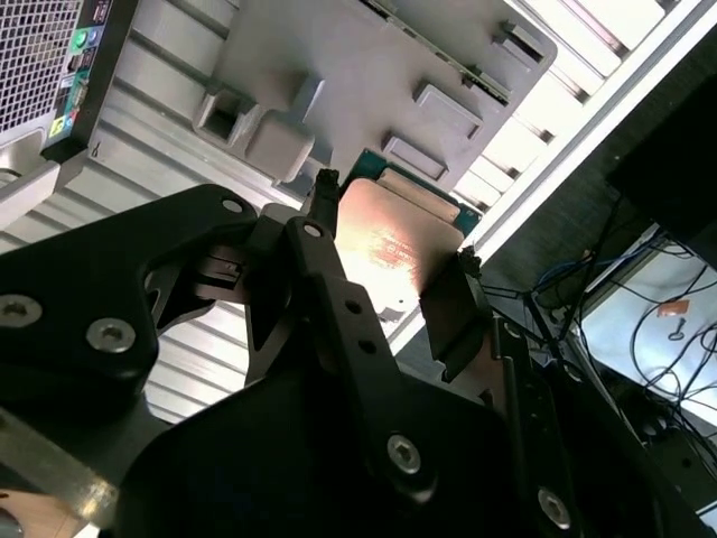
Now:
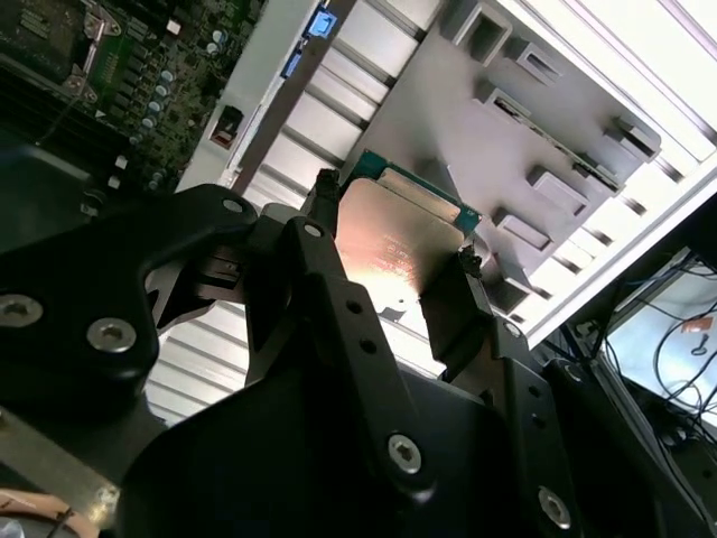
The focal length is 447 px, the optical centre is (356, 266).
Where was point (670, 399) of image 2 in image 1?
[648, 386]
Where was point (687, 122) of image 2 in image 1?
[584, 29]
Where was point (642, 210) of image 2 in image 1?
[550, 137]
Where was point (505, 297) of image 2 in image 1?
hidden
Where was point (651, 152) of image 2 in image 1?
[540, 58]
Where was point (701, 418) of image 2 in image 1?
[681, 406]
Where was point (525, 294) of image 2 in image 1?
hidden
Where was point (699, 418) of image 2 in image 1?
[679, 406]
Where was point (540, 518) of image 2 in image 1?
on the gripper
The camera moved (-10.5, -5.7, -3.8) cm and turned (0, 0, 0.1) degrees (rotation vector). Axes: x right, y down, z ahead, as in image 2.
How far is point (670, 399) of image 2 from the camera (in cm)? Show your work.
In image 1: (648, 386)
Lens distortion: small
With the camera's turn undone = (648, 386) rotated by (0, 0, -0.1) degrees = (648, 385)
Parallax in x = 648 - 670 = -22 px
Pixels from centre = 648 - 356 = 292 px
Depth = (focal length × move right - pixels from centre × move ahead) / parallax = (447 × (-10.5) - 292 × (-3.8)) / (-22) = (-4693.5 - (-1109.6)) / (-22) = -3583.9 / (-22) = 162.9 cm
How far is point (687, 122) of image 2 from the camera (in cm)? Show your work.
In image 1: (584, 29)
Lens distortion: small
With the camera's turn undone = (584, 29) rotated by (0, 0, -0.1) degrees = (584, 29)
Parallax in x = 584 - 687 = -103 px
Pixels from centre = 584 - 356 = 228 px
Depth = (focal length × move right - pixels from centre × move ahead) / parallax = (447 × (-10.5) - 228 × (-3.8)) / (-103) = (-4693.5 - (-866.4)) / (-103) = -3827.1 / (-103) = 37.2 cm
